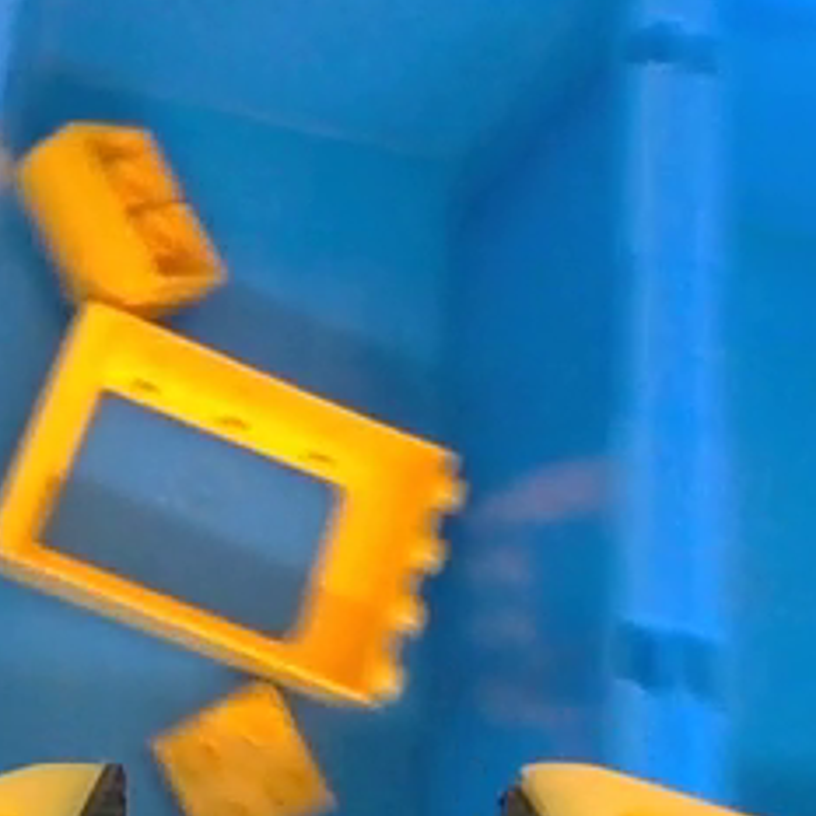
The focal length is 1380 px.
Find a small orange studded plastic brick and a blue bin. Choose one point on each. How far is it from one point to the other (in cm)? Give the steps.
Small orange studded plastic brick: at (246, 779), depth ≈ 32.8 cm
Blue bin: at (796, 278), depth ≈ 42.5 cm
Gap in the image plane ≈ 20.7 cm
Depth gap = 42.5 − 32.8 = 9.7 cm
Straight-line distance = √(gap in the image plane² + depth gap²) = √(20.7² + 9.7²) = 22.9 cm
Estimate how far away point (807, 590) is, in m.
0.391
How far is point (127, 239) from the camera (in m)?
0.339
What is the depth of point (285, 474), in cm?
36.3
